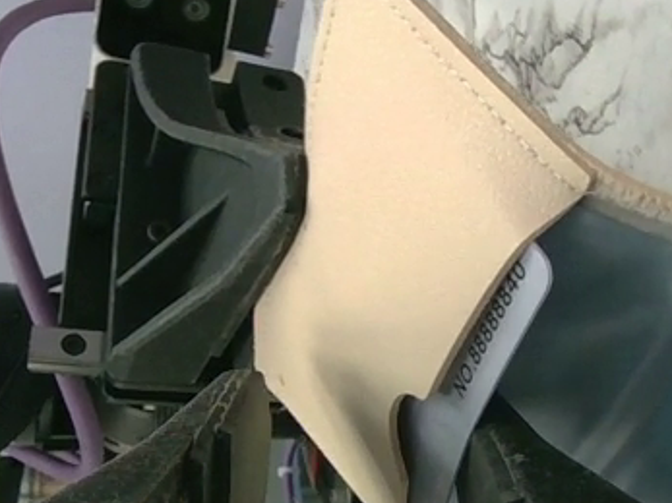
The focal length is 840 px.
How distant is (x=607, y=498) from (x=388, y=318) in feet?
0.180

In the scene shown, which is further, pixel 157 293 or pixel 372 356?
pixel 157 293

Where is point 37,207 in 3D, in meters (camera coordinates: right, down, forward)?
(-0.252, -0.037, 0.731)

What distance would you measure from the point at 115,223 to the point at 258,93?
0.055 meters

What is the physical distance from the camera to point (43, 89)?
0.679m

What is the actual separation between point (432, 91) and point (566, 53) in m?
0.162

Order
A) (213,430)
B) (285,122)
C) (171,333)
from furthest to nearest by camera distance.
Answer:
(285,122), (171,333), (213,430)

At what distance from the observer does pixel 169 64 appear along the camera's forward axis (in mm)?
237

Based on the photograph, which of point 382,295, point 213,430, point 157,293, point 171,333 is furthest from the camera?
point 157,293

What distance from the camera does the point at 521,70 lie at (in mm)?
294

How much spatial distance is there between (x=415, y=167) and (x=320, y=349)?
0.045 m

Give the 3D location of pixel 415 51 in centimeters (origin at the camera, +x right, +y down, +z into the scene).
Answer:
(1.2, -2.9, 12.2)

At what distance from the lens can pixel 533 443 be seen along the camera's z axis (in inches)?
4.04

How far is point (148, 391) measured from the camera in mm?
214

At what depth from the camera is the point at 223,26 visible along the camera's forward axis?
11.15 inches

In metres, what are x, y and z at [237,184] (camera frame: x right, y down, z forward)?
(-0.020, -0.014, 0.177)

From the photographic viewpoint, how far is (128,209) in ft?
0.723

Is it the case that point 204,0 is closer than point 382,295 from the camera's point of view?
No

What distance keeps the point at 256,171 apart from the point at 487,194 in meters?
0.065

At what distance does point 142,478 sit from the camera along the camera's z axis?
0.094m

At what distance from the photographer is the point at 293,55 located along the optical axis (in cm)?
70.3

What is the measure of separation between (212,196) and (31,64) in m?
0.531

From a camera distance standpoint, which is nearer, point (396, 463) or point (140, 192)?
point (396, 463)
